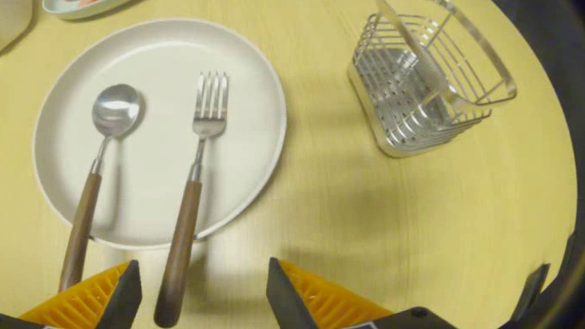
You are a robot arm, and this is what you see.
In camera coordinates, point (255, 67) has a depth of 22 cm.
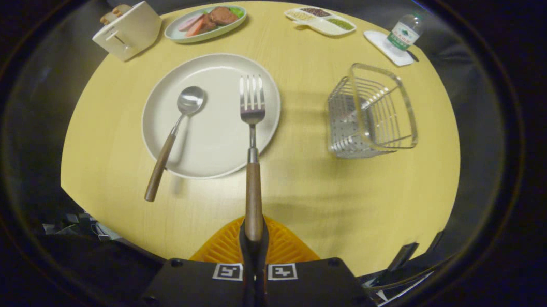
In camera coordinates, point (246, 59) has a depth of 22 cm.
